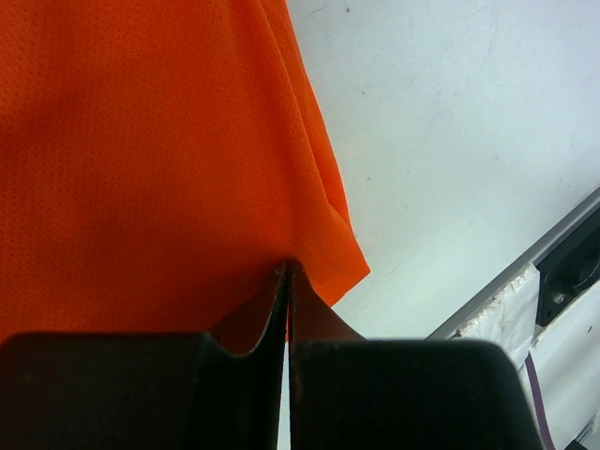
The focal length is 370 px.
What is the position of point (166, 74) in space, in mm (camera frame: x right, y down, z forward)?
(-41, -45, 107)

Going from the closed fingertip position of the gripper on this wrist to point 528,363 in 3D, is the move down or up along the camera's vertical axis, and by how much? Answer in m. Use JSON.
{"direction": "down", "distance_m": 0.104}

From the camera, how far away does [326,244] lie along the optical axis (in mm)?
151

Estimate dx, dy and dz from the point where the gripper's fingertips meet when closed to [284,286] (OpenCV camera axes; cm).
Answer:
(0.1, -0.5, -2.7)

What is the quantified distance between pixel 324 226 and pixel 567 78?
0.187m

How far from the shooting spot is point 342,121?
144mm

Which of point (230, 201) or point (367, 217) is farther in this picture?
point (367, 217)

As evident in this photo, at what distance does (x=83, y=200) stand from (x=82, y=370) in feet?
0.293

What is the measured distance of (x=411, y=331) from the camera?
226mm

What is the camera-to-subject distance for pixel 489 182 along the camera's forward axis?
0.213 meters

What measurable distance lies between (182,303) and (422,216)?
125 millimetres

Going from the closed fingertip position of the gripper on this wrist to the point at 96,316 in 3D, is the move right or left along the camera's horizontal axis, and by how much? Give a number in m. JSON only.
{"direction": "left", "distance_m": 0.060}

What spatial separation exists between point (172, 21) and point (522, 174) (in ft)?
0.713

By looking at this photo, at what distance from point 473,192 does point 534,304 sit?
153 millimetres

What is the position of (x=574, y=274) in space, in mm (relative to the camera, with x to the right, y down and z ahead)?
(229, 40, 309)

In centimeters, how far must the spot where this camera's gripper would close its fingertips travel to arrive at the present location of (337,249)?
2.7

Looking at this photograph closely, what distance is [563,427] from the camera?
0.529 meters

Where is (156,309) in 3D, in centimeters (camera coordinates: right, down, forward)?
(-5.3, 2.9, 12.9)

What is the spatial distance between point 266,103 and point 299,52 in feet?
0.066

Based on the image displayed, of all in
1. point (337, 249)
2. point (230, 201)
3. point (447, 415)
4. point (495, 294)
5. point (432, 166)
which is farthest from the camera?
point (495, 294)

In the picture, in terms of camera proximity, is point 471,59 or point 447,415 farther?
point 471,59

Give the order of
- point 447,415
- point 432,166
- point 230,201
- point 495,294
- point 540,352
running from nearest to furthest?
point 447,415, point 230,201, point 432,166, point 495,294, point 540,352

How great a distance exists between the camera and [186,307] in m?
0.136

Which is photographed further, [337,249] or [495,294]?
[495,294]

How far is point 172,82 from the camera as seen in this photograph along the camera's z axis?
0.108m

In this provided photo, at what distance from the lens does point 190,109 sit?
0.113 m

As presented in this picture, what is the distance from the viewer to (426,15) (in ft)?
0.479
